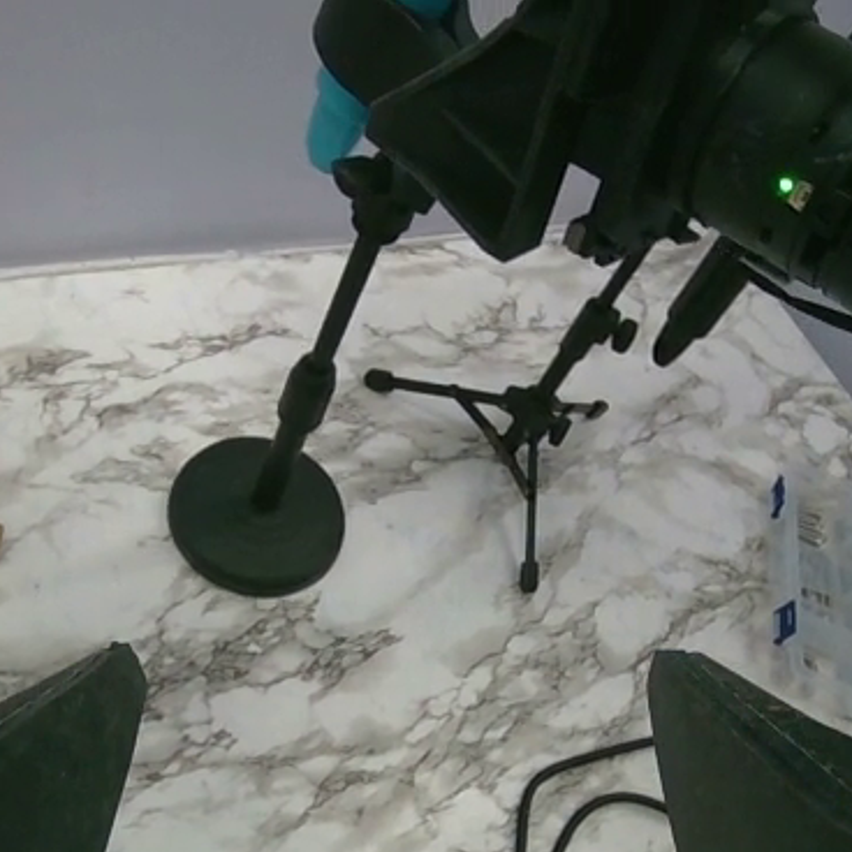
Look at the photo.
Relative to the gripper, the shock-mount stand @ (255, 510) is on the left.
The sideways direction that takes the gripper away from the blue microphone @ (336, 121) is right.
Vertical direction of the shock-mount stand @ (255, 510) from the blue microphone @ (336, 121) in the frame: down
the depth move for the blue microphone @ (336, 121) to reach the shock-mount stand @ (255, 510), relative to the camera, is farther
